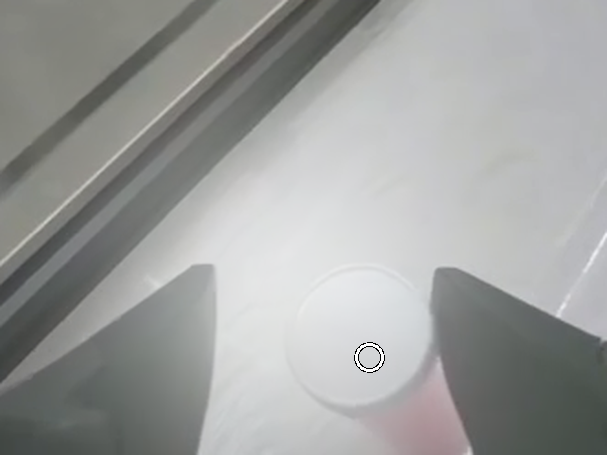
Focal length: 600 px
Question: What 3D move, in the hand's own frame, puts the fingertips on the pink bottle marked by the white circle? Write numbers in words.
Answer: One centimetre to the right / one centimetre down / one centimetre back.

